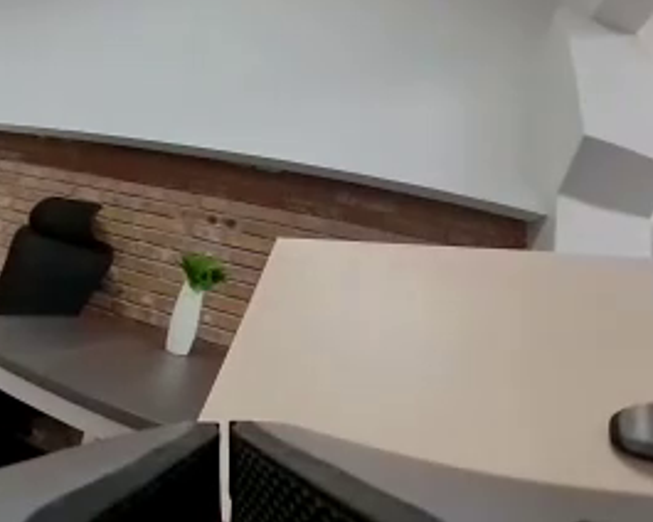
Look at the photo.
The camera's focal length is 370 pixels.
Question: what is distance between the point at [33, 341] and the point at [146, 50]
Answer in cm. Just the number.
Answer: 130.3

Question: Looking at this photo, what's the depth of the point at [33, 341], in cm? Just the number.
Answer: 62.6

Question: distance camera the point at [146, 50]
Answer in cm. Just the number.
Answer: 131.4

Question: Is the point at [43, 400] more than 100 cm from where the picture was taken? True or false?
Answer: false

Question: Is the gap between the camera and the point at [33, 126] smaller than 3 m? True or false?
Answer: true

